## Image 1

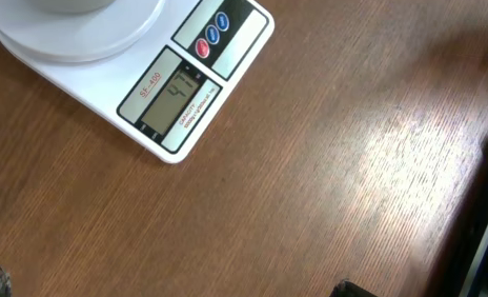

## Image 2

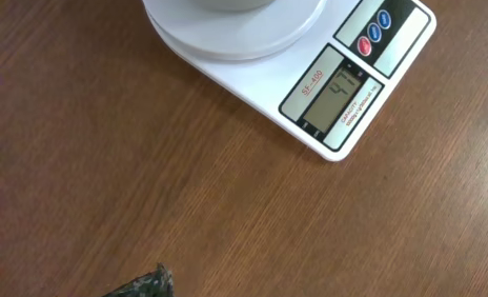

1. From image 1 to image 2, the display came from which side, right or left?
left
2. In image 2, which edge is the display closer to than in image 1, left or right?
right
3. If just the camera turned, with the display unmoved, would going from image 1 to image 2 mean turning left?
yes
